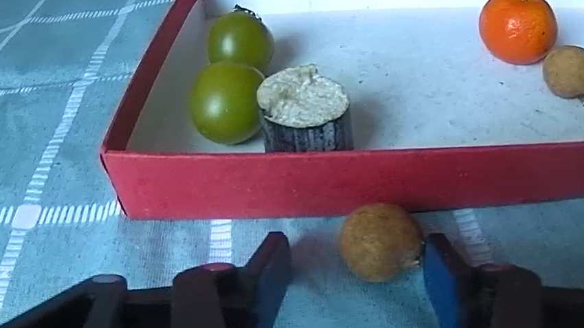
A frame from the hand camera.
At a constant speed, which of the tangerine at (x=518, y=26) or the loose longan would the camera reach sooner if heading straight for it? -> the loose longan
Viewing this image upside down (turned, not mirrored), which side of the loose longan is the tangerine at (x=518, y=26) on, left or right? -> left
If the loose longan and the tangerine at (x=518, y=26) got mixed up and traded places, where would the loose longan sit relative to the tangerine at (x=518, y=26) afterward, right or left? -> right
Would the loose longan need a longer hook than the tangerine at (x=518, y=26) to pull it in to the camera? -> no
